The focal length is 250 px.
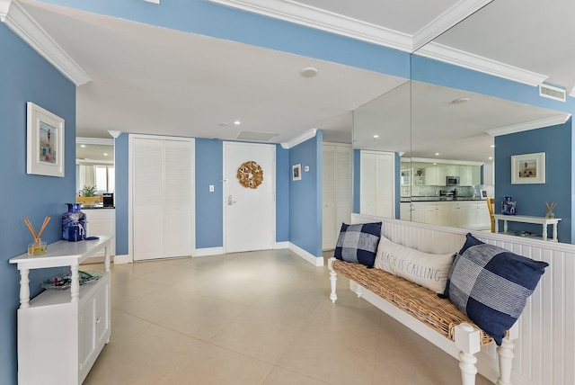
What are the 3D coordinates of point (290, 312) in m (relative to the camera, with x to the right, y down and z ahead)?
(0.03, 1.17, 2.46)

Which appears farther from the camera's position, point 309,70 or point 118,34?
point 309,70

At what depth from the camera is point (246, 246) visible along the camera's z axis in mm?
4902

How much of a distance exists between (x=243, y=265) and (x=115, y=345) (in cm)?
213

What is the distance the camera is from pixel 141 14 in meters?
1.43

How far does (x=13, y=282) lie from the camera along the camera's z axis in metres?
1.41

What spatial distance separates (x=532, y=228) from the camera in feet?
4.73

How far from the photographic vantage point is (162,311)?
2.49 meters

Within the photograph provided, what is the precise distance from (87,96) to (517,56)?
3.70 metres

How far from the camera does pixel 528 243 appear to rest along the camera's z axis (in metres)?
1.42

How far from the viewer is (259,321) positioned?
2289mm

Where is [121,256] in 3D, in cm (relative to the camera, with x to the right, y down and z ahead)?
(-272, 106, 413)

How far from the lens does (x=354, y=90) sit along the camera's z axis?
7.85ft

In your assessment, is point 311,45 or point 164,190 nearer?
point 311,45

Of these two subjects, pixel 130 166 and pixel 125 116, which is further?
pixel 130 166

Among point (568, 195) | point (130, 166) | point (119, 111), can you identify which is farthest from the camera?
point (130, 166)

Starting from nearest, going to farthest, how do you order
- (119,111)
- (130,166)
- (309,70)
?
(309,70) < (119,111) < (130,166)

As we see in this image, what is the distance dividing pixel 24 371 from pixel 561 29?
347 centimetres

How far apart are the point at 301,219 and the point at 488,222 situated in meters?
3.11

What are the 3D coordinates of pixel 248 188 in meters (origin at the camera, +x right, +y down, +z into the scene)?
(-0.76, -0.08, 4.90)

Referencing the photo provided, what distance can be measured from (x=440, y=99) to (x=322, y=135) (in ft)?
7.59

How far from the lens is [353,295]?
2.88m

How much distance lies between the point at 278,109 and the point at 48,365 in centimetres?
279
